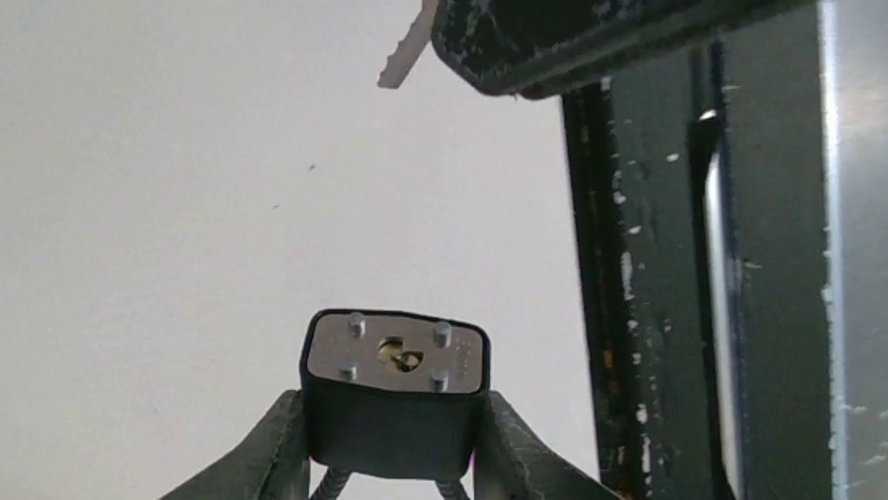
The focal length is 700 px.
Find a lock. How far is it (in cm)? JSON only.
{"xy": [395, 364], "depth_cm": 12.3}
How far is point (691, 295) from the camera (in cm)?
35.2
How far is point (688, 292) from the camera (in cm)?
35.1
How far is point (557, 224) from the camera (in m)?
0.329
